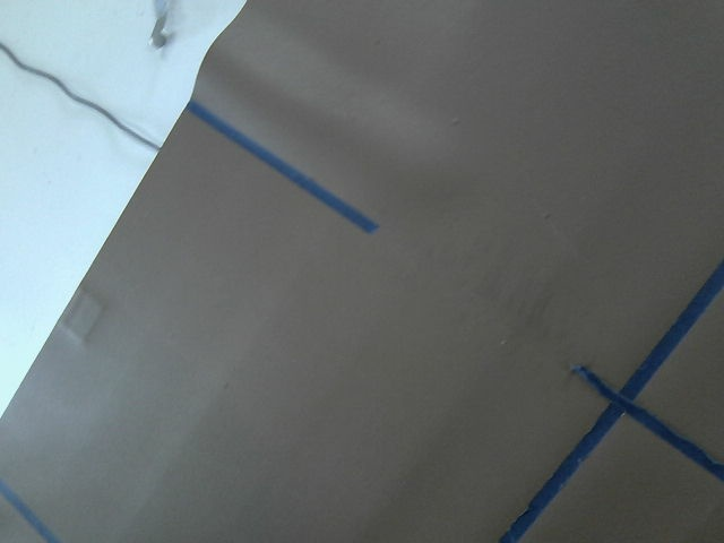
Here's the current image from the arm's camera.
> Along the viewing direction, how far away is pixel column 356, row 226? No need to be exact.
Maybe 40 cm.
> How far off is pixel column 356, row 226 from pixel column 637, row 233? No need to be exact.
19 cm
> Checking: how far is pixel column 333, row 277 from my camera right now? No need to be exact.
Looks like 40 cm.
